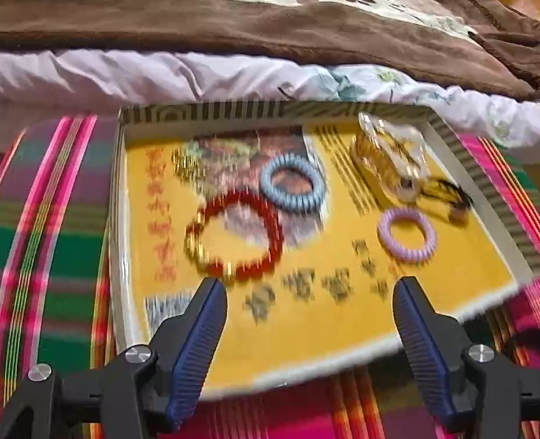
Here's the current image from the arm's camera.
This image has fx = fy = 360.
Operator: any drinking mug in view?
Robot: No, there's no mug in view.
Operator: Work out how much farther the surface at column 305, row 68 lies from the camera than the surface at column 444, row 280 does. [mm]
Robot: 267 mm
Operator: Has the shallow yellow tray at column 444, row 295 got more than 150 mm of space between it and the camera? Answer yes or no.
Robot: Yes
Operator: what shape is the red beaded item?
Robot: It's a ring, roughly circular.
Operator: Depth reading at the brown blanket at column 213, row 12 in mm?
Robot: 590 mm
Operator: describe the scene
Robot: A shallow box with a yellow printed inside sits on striped plaid cloth, holding a red beaded bracelet, a blue and a purple coil hair tie, a gold-toned chain-like piece and a clear and amber item with a dark part beside it. Brown and white fabric lies behind it, and two dark gripper fingers reach in from the bottom.
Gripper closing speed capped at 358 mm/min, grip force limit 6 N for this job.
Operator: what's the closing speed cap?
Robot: 358 mm/min
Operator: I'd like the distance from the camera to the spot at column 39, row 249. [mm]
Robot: 219 mm
